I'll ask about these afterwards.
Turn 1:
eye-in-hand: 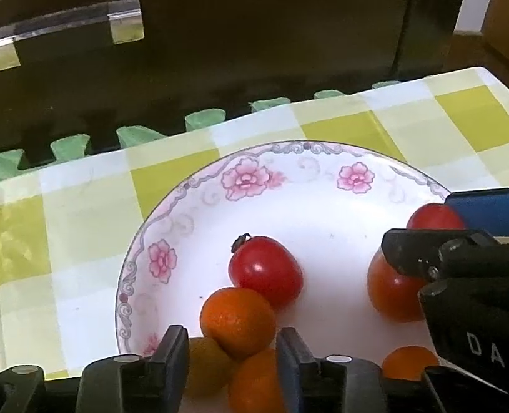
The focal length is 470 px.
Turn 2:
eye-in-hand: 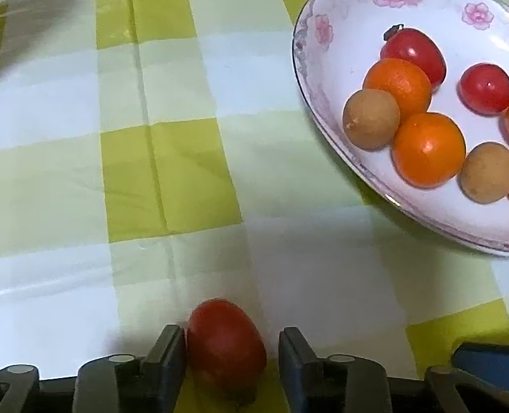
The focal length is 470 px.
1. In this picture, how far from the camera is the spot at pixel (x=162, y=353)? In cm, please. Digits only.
11.9
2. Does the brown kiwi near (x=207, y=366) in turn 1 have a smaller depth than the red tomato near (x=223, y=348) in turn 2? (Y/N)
N.
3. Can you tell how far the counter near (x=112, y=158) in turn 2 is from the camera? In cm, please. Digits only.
20.1
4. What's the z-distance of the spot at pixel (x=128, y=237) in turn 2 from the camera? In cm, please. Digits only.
18.5
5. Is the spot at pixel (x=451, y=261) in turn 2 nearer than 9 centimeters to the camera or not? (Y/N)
N.
